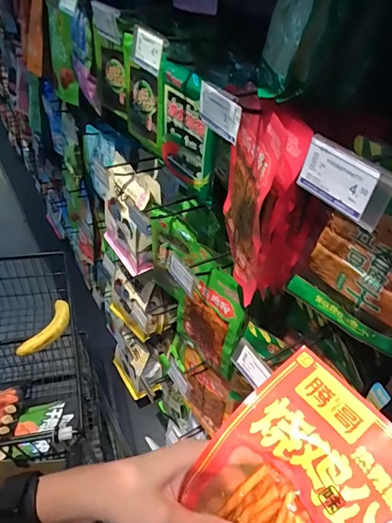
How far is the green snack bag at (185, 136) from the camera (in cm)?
63.5
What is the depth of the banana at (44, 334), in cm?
104.0
